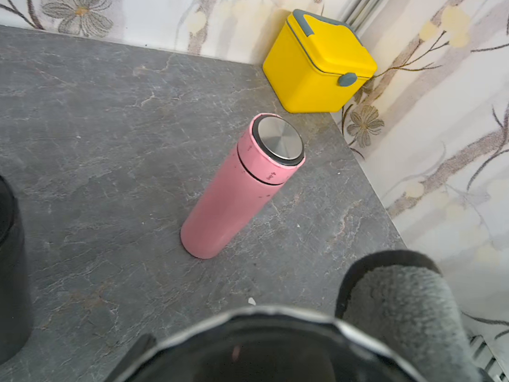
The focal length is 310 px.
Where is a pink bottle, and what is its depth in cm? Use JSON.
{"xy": [265, 157], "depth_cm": 28.0}
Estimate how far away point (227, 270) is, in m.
0.441
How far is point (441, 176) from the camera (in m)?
0.704
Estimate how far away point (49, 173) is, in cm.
38.1
